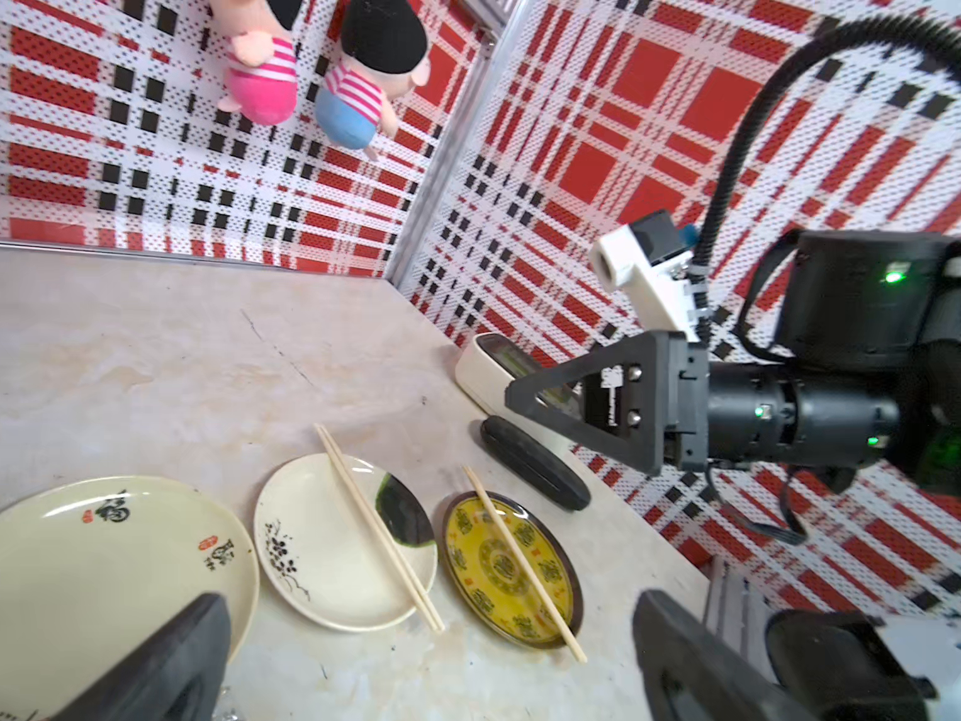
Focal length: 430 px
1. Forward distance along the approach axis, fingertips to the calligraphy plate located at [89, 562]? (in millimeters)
about 114 mm
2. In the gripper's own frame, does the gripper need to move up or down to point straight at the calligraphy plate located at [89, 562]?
down
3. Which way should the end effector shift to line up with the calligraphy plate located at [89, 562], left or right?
left
